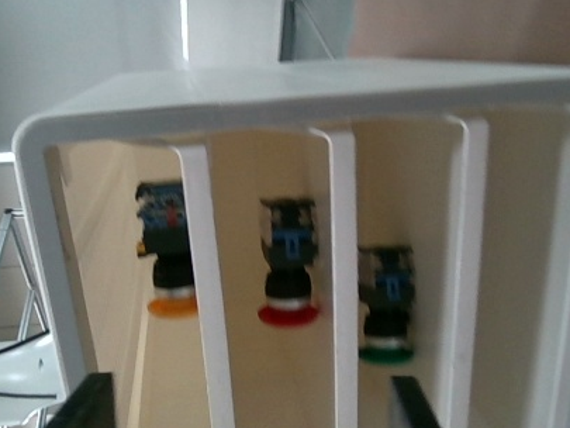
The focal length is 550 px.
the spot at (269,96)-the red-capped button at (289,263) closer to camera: The spot at (269,96)
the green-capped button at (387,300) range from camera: 0.358 m
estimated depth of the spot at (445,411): 0.320 m
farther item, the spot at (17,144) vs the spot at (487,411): The spot at (487,411)
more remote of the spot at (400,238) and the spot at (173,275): The spot at (400,238)
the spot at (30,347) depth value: 0.709 m
